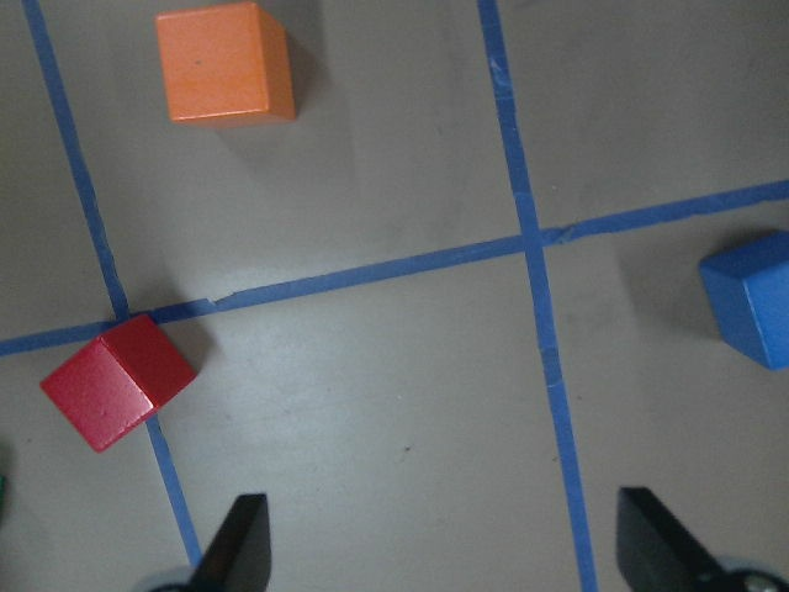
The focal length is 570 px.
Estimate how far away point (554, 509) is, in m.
0.347
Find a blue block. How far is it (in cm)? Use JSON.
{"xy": [746, 278], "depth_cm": 26.5}
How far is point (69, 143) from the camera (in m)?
0.326
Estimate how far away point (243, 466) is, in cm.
35.8
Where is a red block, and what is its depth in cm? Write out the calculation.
Pixel: (130, 370)
Edge pixels: (89, 343), (148, 417)
Apparent size = √((148 - 89)² + (417 - 343)²) = 95 px
True size ≈ 4.9 cm
Distance = focal length · true size / apparent size = 570 · 4.9 / 95 = 29.4 cm
